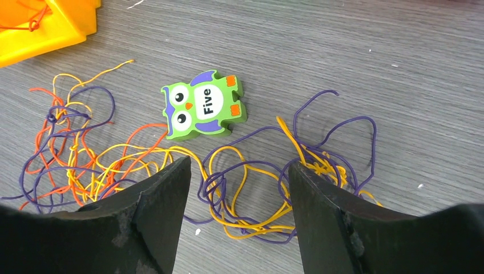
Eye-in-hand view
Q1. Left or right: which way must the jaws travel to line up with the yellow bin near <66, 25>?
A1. Left

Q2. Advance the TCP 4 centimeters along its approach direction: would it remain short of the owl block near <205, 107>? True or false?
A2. True

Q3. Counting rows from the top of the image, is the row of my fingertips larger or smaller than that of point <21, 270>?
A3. Smaller

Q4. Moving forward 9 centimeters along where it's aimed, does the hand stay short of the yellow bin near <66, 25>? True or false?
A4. True

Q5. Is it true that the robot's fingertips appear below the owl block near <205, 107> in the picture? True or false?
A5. True

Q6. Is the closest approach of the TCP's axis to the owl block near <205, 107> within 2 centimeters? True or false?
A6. False

